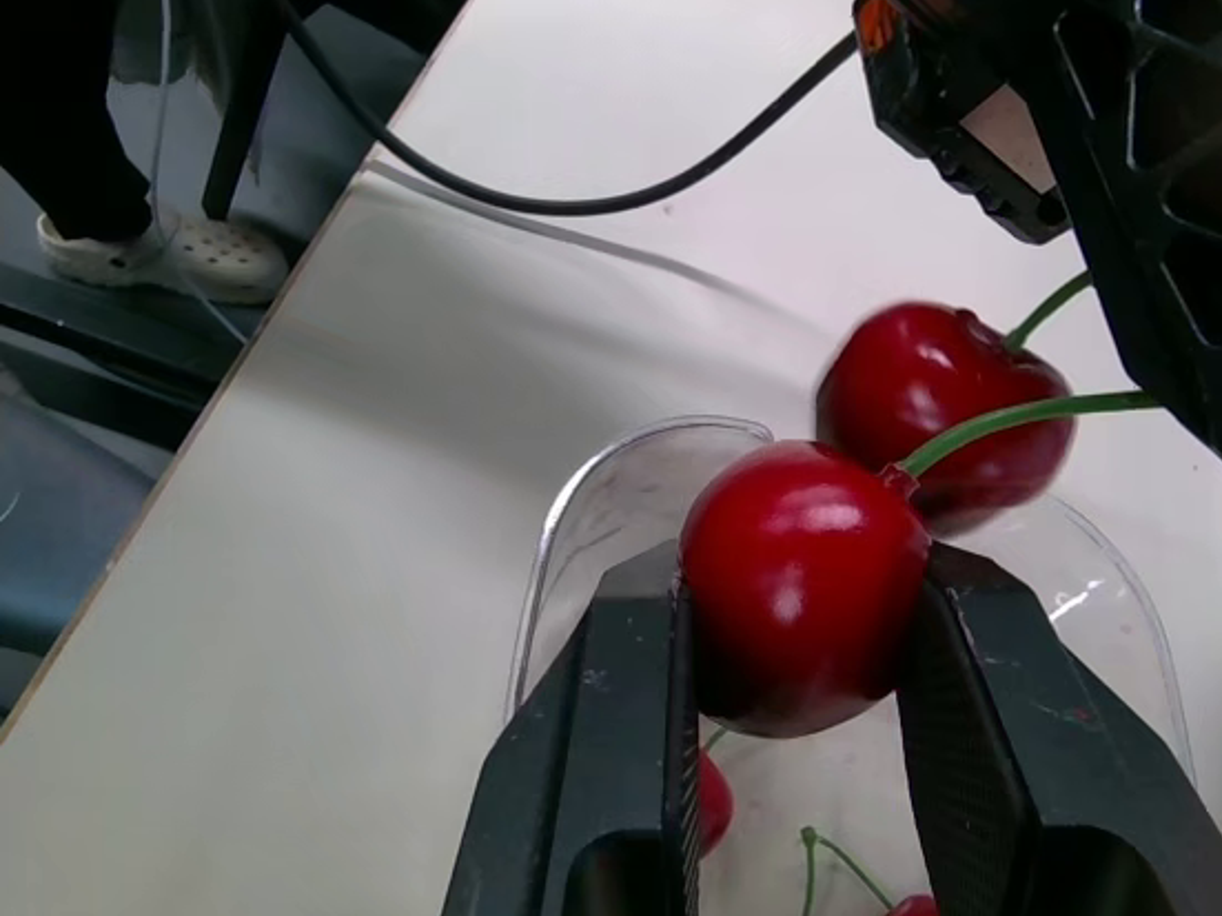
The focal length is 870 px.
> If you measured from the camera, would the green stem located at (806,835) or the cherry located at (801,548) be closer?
the cherry
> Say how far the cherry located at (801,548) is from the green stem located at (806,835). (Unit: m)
0.179 m
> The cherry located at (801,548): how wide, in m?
0.022 m
